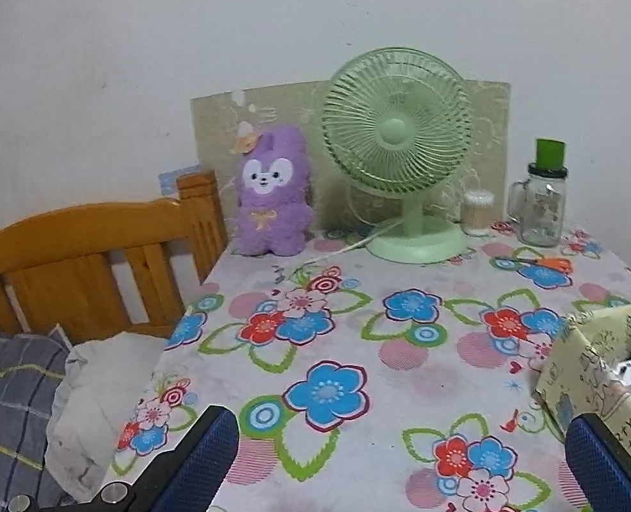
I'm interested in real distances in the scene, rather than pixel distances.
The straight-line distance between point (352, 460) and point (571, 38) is 0.80 m.
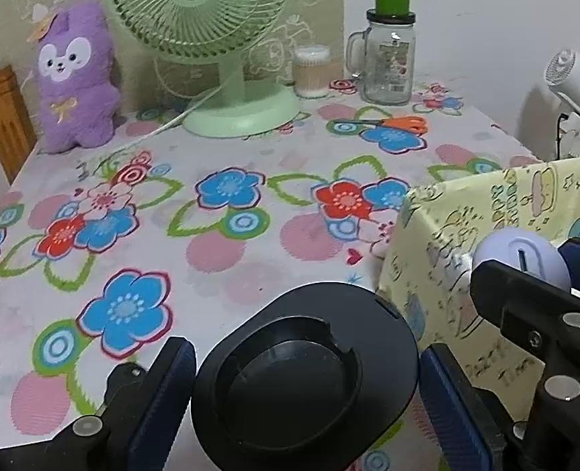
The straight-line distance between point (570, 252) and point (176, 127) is 0.55 m.
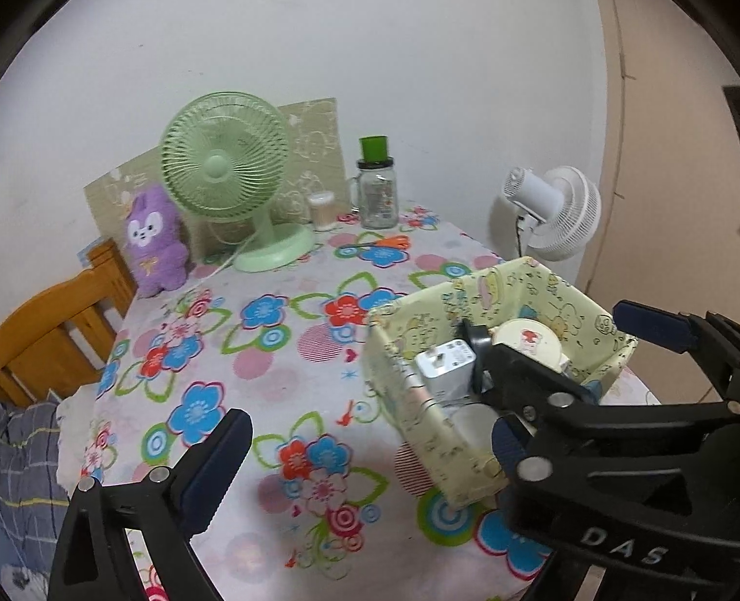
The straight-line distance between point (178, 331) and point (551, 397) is 0.49 m.
